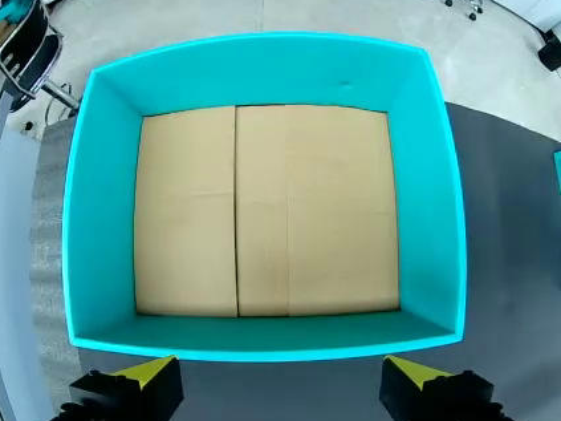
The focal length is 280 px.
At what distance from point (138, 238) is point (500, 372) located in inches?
24.43

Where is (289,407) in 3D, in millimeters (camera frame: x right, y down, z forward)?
(12, 261, 309)

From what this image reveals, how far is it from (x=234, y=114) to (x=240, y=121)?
0.013 meters

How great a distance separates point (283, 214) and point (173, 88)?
0.707ft

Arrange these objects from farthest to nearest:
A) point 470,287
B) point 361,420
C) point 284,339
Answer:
point 470,287 → point 361,420 → point 284,339

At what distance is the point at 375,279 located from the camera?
1.101ft

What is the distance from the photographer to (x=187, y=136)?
365mm

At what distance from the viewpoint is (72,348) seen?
321 millimetres

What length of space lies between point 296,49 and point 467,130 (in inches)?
12.26

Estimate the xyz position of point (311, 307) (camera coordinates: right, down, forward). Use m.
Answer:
(0.038, 0.118, 0.329)

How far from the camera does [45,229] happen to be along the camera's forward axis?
14.01 inches

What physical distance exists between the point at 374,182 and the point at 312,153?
90mm

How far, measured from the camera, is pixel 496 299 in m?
0.331

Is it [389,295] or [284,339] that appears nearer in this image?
[284,339]

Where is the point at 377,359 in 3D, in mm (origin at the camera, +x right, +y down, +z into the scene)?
(131, 194, 319)

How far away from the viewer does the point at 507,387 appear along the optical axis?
0.302 metres

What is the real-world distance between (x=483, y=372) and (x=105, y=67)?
2.240 ft

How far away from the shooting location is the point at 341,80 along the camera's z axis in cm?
31.2

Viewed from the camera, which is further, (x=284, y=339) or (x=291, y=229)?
(x=291, y=229)

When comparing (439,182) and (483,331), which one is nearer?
(439,182)

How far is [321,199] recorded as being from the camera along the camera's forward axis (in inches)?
13.84

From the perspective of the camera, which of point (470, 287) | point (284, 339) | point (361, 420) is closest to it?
point (284, 339)

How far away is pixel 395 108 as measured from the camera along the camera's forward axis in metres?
0.338
